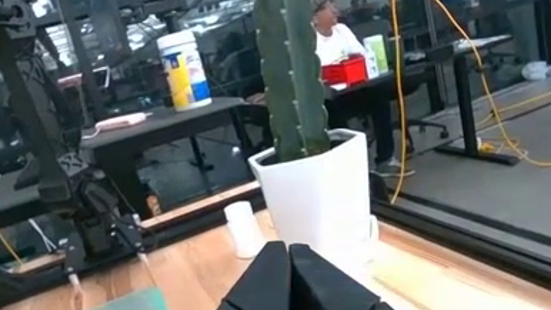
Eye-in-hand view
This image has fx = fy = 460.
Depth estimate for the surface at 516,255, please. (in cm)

~46.3 cm

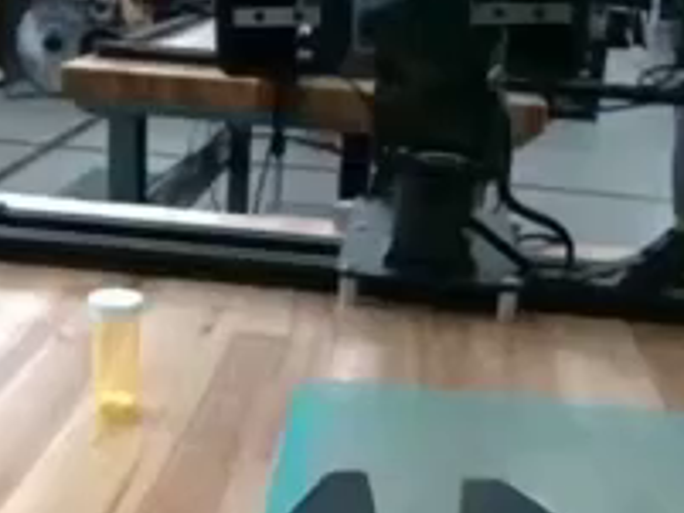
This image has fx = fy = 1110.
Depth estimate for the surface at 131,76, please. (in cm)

~173.5 cm

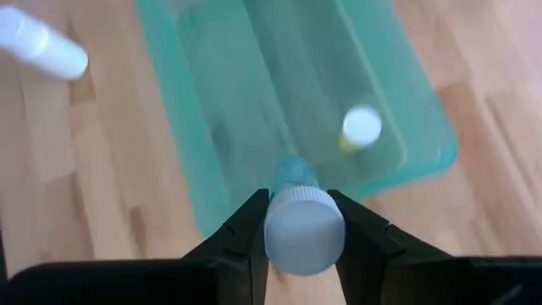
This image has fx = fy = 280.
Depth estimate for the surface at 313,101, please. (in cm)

~27.0 cm

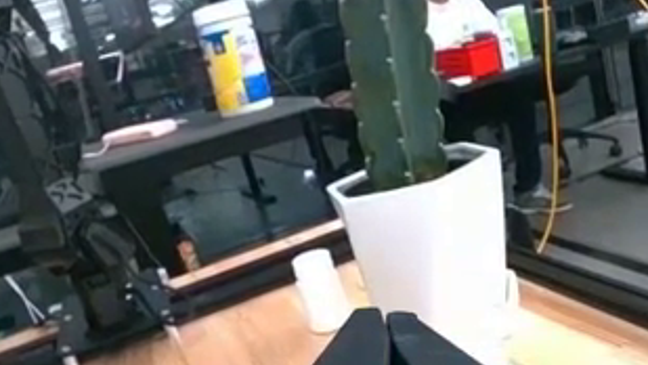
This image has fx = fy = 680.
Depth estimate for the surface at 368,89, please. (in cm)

~54.4 cm

